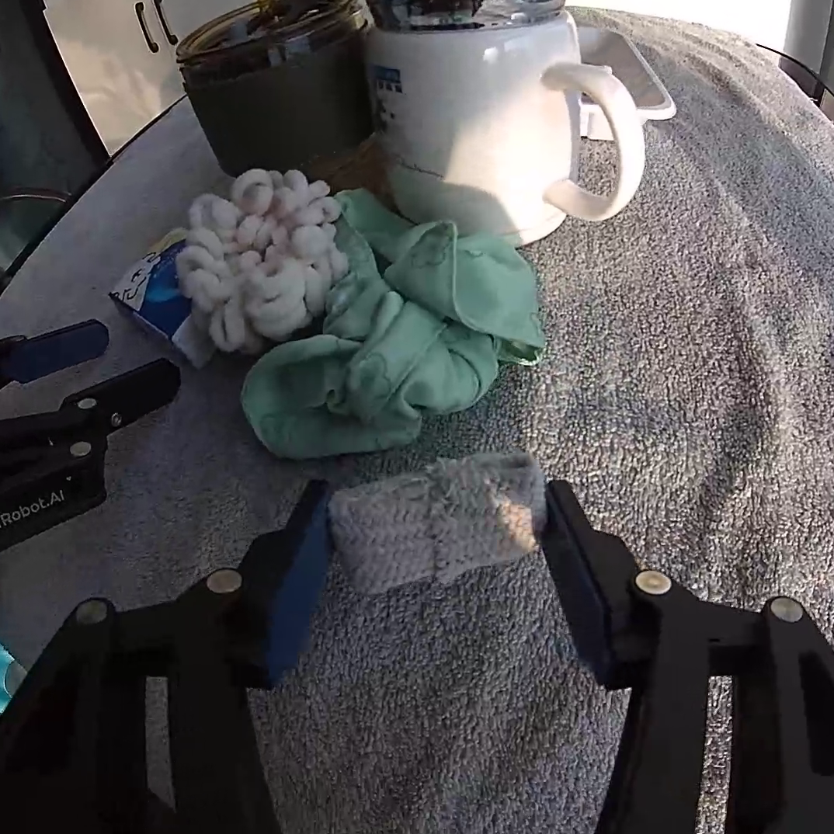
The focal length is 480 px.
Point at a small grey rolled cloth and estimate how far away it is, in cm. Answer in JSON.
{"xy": [439, 522], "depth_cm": 9.9}
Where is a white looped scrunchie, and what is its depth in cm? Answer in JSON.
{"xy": [260, 266], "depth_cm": 14.5}
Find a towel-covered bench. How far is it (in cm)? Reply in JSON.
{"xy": [784, 375], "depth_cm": 14.6}
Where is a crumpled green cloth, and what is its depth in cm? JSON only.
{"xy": [388, 344], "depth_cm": 12.1}
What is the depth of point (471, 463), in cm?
10.5
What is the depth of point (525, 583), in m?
0.122
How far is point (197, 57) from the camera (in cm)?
14.6
